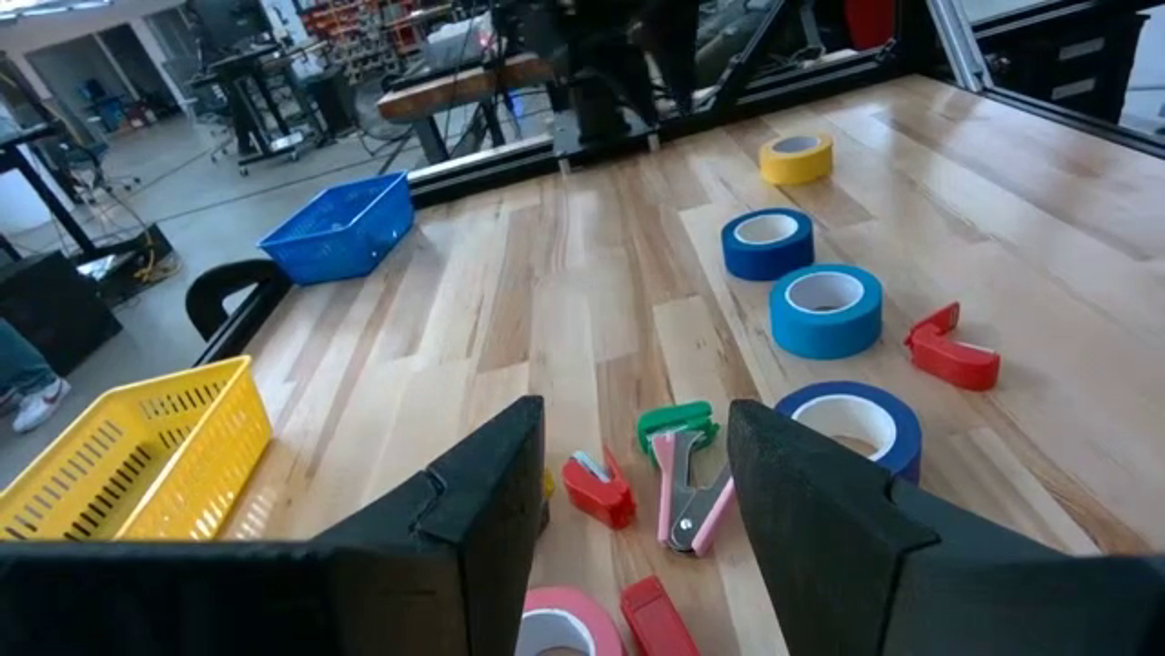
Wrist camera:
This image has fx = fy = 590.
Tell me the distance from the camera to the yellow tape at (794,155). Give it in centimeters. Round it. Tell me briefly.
51 cm, roughly.
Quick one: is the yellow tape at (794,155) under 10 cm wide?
yes
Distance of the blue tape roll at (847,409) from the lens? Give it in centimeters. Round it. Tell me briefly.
Estimated at 27 cm.
